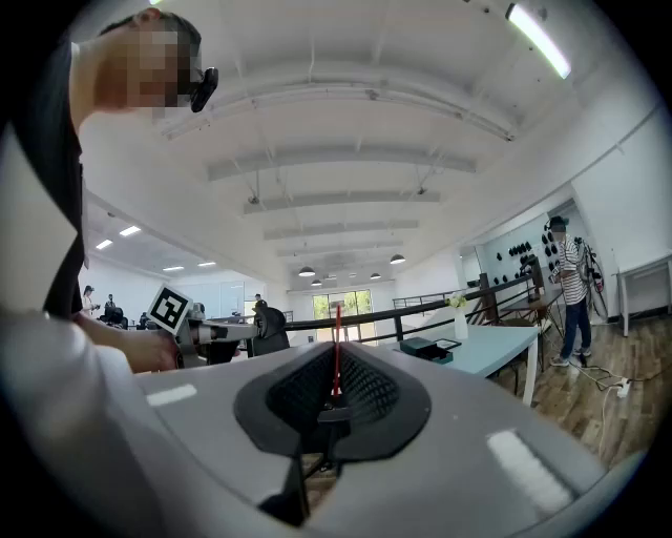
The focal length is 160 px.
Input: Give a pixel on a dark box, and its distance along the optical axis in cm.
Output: <425, 346>, 81 centimetres
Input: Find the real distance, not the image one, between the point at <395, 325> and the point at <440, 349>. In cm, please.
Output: Around 66 centimetres, point to point.
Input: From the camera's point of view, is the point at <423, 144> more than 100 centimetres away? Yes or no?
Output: yes
